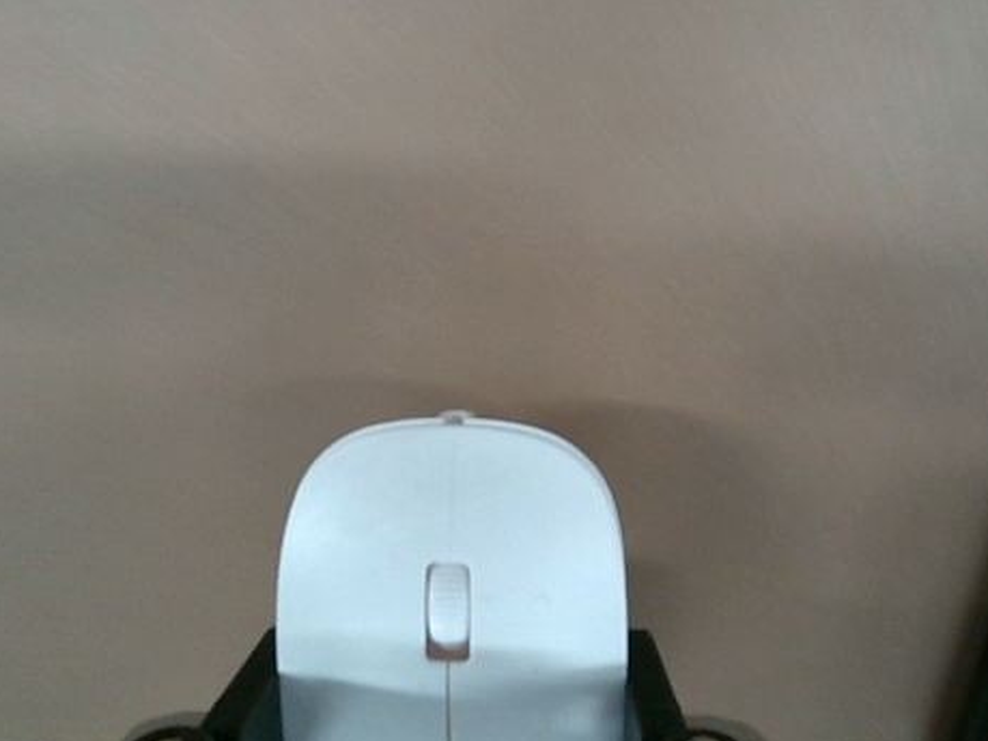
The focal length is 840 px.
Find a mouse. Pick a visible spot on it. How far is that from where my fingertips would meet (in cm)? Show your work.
Where the fingertips would meet: at (458, 699), depth: about 16.4 cm
Mouse: at (455, 634), depth: about 12.6 cm
Ahead = object depth - fingertip depth = 12.6 - 16.4 = -3.8 cm
Right of the fingertips: about 0.2 cm
Down from the fingertips: about -2.4 cm
Distance = sqrt(ahead^2 + right^2 + down^2) = sqrt((-3.8)^2 + 0.2^2 + (-2.4)^2) = 4.5 cm
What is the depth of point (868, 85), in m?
0.145
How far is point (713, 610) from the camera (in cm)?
17.2
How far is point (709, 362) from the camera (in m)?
0.160
